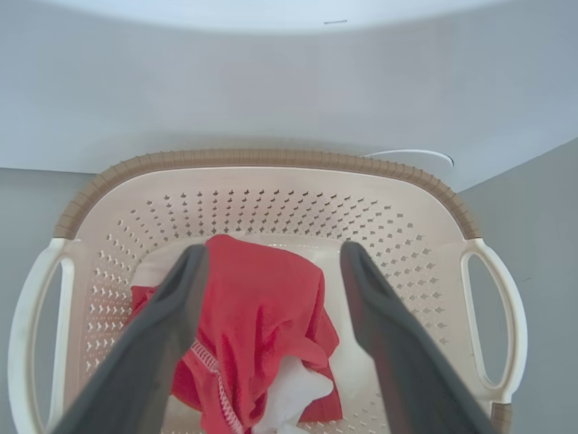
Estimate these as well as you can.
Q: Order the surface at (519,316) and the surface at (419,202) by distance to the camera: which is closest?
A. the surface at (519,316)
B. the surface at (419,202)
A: A
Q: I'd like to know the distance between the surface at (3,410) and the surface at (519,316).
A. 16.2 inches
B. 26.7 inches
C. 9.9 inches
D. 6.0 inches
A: A
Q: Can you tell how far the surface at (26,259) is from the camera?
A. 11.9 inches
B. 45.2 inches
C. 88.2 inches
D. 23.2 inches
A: A
